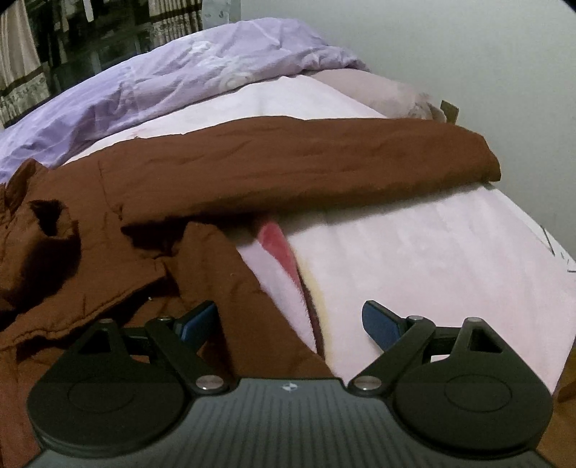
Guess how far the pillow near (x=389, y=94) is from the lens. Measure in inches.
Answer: 17.3
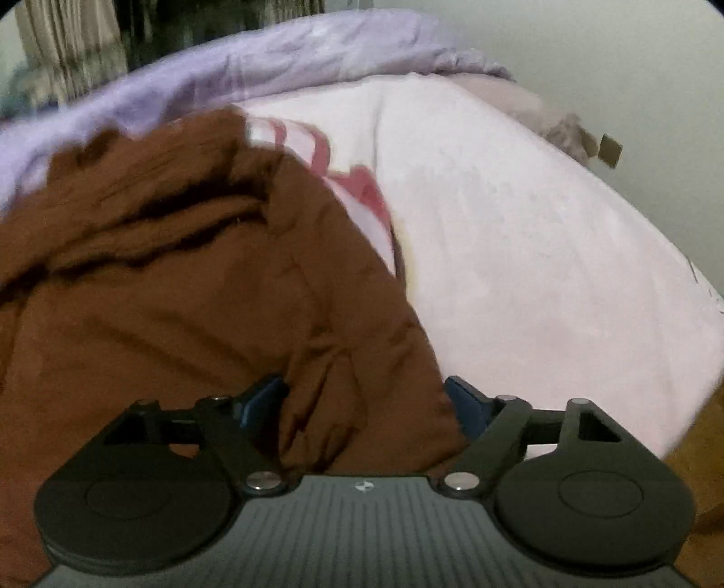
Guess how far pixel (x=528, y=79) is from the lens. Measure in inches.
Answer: 35.6
